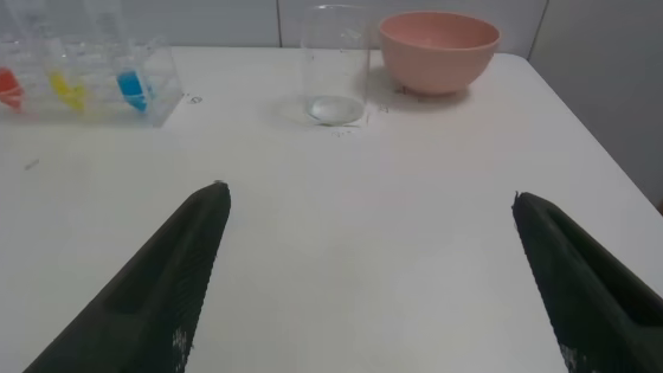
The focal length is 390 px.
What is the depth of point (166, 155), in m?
0.390
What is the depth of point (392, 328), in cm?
24.7
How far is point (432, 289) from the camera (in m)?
0.270
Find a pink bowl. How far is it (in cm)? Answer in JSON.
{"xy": [441, 71], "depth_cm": 43.3}
